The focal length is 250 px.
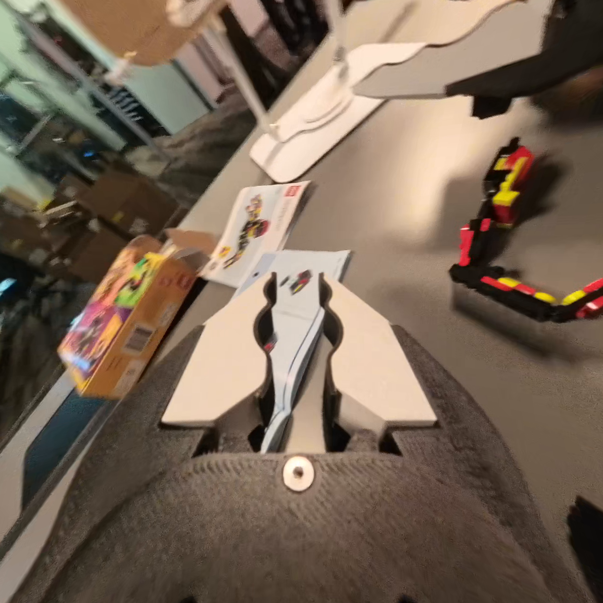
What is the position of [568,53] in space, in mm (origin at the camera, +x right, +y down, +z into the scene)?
(127, -118, 120)

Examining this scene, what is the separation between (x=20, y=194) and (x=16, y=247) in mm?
618

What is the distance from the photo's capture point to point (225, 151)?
250.0cm

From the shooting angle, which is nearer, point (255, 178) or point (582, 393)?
point (582, 393)

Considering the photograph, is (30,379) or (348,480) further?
(30,379)

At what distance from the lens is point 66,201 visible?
9.493ft

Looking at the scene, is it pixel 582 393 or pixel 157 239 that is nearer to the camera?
pixel 582 393

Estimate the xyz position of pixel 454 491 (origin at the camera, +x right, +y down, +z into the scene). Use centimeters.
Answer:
(2.9, 3.6, 4.8)

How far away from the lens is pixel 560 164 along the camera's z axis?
162 mm

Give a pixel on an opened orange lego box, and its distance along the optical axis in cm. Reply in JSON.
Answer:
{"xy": [130, 310], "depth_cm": 26.8}

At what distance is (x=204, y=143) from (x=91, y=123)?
2.999 m

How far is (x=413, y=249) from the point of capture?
0.188m

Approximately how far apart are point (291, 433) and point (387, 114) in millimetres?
327

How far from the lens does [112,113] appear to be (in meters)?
4.174

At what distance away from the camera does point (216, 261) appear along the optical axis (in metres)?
0.308

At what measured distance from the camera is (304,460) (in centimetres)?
5.2

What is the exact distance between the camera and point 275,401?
183 millimetres

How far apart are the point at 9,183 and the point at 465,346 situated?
665.0 centimetres

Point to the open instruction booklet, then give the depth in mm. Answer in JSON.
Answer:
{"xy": [300, 313], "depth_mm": 203}
